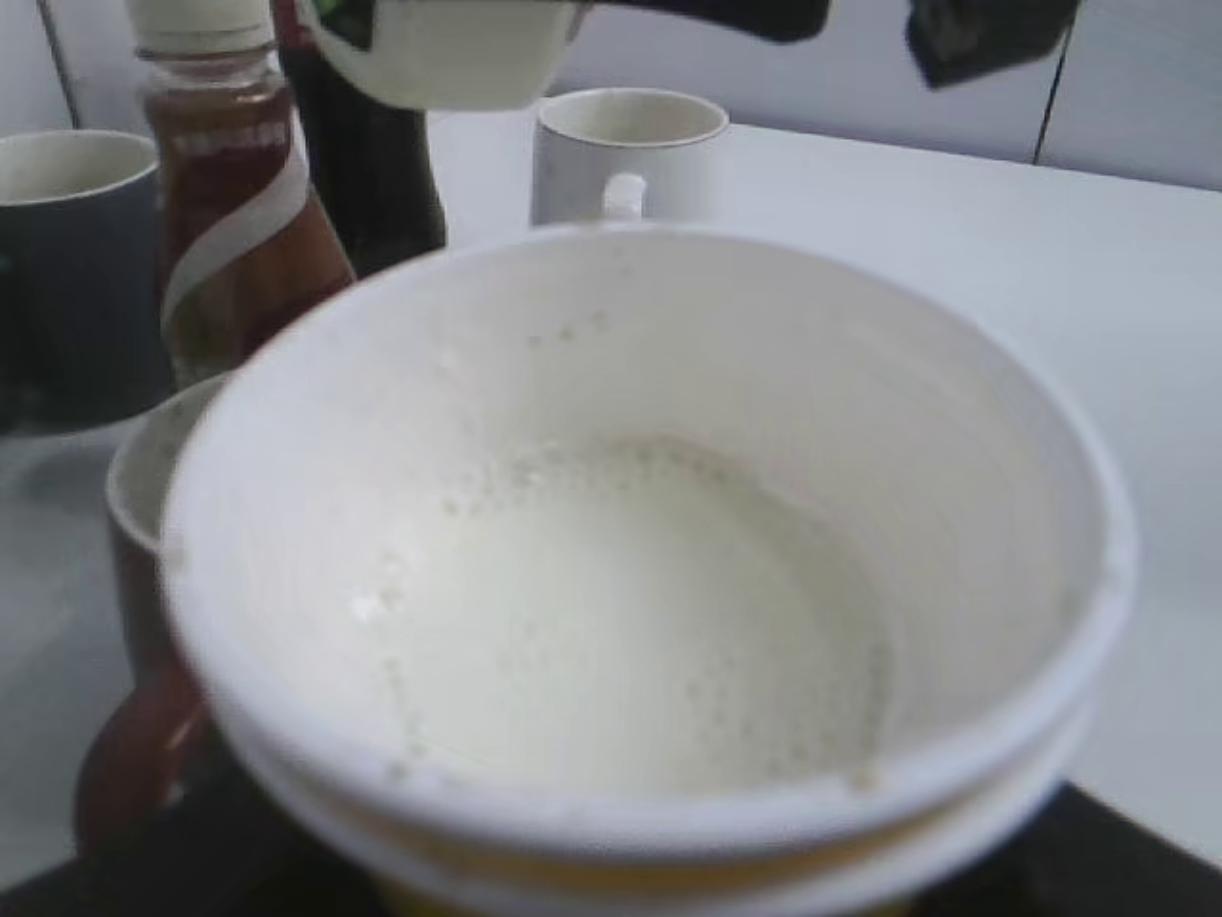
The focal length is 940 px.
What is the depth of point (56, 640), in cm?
25.5
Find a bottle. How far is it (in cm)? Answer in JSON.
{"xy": [252, 256], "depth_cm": 25.4}
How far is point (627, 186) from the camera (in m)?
0.37
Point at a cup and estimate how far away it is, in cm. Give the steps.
Pixel: (634, 151)
Edge pixels: (535, 156), (711, 156)
Size in the image = 711 − 535 = 176 px
Actual size ≈ 7.4 cm
Depth = focal length × actual size ÷ size in the image = 940 × 7.4 ÷ 176 = 39.5 cm
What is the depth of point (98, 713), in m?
0.24
